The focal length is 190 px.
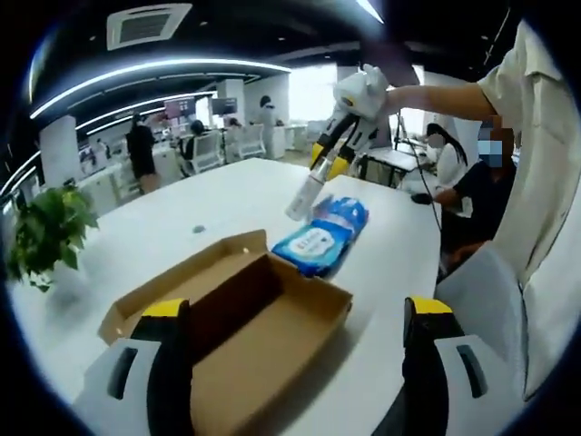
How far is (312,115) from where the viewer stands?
4.881 metres

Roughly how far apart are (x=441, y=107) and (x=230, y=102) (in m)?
3.923

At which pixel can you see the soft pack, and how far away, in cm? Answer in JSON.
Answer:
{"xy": [322, 236], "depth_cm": 42.6}

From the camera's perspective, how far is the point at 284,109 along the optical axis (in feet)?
16.996

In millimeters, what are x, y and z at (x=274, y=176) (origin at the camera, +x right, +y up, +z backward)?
(-112, 191, -906)

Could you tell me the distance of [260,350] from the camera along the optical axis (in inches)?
9.08

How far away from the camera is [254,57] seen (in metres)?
3.619

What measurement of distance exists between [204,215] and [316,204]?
14.34 inches

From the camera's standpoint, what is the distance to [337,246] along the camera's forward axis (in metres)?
0.402

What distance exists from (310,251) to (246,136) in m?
2.995

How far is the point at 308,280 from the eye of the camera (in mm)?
263

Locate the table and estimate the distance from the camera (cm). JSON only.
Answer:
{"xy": [182, 218], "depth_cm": 56.4}

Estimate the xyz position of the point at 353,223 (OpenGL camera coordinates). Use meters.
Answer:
(0.141, -0.019, -0.473)

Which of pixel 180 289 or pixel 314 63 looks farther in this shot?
pixel 314 63

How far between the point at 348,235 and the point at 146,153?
2.748 m

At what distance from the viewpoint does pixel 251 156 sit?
121.99 inches

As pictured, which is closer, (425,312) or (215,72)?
(425,312)

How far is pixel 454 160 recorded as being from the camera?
1.222m

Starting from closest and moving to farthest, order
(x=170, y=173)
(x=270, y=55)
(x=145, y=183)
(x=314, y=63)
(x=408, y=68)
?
(x=408, y=68)
(x=145, y=183)
(x=170, y=173)
(x=270, y=55)
(x=314, y=63)
